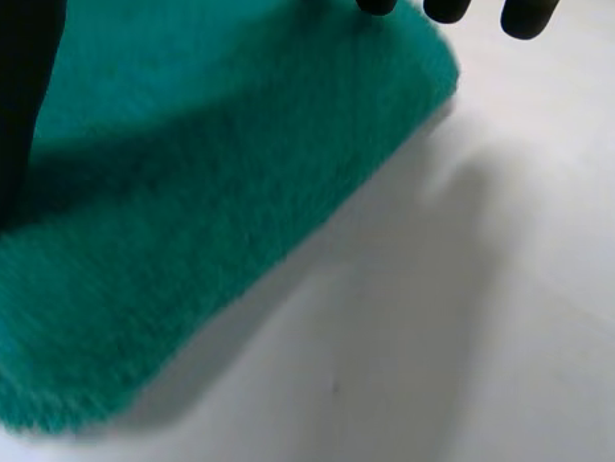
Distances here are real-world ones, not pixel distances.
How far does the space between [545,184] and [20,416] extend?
19.0cm

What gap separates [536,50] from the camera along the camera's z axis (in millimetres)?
311

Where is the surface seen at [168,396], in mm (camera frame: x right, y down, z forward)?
(-31, 37, 118)

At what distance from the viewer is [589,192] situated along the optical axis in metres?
0.206

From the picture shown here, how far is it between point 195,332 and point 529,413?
0.084 metres

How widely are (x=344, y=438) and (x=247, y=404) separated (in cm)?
2.3

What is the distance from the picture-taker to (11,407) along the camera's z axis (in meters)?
0.108

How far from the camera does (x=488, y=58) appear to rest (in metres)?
0.288

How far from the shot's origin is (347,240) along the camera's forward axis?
0.164 meters

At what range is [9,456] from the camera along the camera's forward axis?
0.104 meters

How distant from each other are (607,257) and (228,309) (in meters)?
0.129

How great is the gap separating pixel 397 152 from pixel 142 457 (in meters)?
0.141

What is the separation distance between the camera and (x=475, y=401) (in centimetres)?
13.1

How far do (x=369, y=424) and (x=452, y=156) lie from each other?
122mm

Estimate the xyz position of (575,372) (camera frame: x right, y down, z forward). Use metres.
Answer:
(0.071, 0.037, 0.142)

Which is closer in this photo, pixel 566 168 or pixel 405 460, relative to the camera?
pixel 405 460

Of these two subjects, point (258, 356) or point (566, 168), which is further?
point (566, 168)

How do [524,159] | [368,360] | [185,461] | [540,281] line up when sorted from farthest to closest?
[524,159] → [540,281] → [368,360] → [185,461]

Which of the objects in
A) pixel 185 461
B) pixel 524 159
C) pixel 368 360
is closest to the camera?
pixel 185 461

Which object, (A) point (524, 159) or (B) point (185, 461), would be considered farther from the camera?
(A) point (524, 159)

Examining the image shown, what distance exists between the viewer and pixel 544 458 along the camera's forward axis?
0.405ft

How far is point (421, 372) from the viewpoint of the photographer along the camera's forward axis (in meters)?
0.134

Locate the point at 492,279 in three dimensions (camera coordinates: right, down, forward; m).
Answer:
(0.056, 0.015, 0.162)
